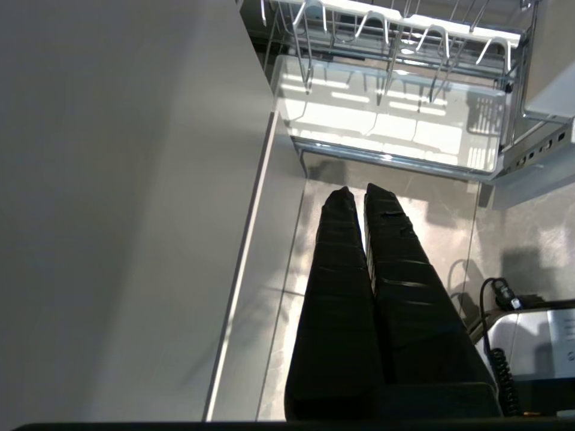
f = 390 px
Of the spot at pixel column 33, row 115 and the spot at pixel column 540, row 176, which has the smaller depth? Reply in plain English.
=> The spot at pixel column 33, row 115 is closer to the camera.
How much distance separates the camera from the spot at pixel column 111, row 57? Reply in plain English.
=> Roughly 17.3 cm.
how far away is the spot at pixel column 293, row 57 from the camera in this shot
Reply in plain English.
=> That's 71.1 cm.
